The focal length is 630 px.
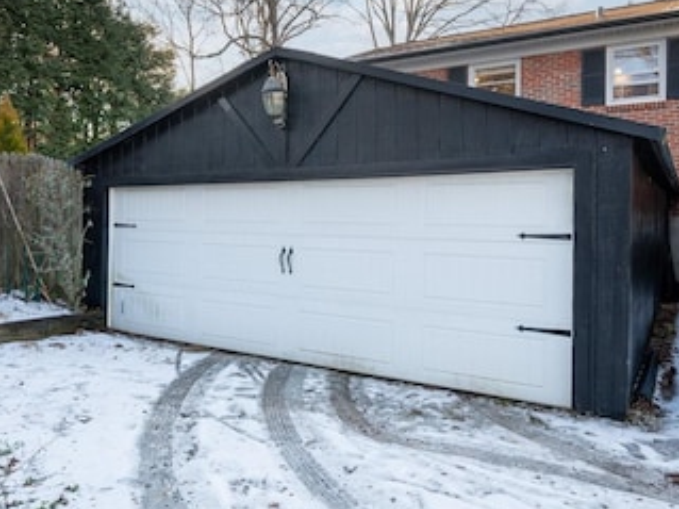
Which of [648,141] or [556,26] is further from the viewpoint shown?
[556,26]

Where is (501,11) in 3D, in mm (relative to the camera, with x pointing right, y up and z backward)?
(4902, 7343, -18447)

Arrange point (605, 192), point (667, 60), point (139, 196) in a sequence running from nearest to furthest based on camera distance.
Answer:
point (605, 192)
point (139, 196)
point (667, 60)

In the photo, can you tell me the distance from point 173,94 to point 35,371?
16.0 meters

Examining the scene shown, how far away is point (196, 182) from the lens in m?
6.99

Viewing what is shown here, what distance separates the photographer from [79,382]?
5.57m

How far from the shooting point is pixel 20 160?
26.8 ft

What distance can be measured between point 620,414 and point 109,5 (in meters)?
18.9

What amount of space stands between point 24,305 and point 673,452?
7.12m

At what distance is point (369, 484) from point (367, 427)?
95 centimetres

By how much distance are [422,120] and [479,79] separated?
6.43 meters

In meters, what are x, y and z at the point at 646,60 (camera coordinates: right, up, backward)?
(4.79, 3.03, -9.45)

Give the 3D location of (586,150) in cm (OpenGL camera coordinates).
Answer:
(182, 77, -452)

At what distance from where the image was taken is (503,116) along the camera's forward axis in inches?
191

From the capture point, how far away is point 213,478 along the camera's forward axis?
11.9ft

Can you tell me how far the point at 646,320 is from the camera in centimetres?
585

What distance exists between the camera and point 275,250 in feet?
21.0

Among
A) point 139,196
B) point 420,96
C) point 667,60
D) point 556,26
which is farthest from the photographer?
point 556,26

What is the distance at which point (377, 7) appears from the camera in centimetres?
1910

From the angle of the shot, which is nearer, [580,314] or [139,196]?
[580,314]

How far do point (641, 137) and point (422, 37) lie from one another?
621 inches

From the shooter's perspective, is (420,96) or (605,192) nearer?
(605,192)

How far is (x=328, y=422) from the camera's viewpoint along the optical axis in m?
4.52
